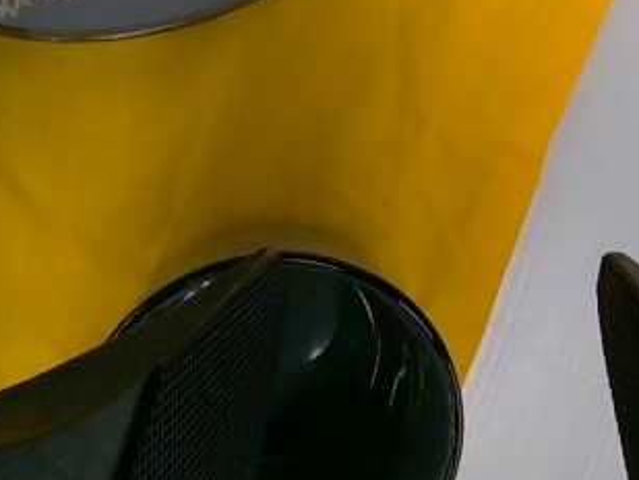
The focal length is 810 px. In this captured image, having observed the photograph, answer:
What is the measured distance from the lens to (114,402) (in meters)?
0.09

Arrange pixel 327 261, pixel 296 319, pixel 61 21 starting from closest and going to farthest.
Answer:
pixel 327 261
pixel 61 21
pixel 296 319

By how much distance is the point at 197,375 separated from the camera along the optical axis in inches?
4.13

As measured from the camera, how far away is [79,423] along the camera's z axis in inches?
3.06

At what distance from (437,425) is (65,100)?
15.0cm

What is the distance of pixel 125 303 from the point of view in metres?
0.27

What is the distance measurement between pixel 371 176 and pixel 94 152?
0.09m

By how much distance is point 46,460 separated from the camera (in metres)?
0.07

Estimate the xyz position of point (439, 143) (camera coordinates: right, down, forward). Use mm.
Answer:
(41, -33, 272)

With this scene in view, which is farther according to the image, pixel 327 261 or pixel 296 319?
pixel 296 319

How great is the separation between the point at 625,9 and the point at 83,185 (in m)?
0.19

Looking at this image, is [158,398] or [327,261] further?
[327,261]

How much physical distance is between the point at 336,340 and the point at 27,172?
0.11 metres

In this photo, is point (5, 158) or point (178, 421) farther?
point (5, 158)

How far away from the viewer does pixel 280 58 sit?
26.3cm

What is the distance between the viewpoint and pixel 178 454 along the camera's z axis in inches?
3.92

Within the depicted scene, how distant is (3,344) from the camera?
272 millimetres

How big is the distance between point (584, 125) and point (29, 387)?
0.23 metres

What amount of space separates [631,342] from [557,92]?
0.17 metres

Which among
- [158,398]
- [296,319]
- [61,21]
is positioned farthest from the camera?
[296,319]

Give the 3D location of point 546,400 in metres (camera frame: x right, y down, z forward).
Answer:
(0.083, 0.059, 0.292)

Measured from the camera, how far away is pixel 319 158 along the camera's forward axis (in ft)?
0.89

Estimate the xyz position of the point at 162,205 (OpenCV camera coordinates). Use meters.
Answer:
(-0.049, -0.011, 0.269)
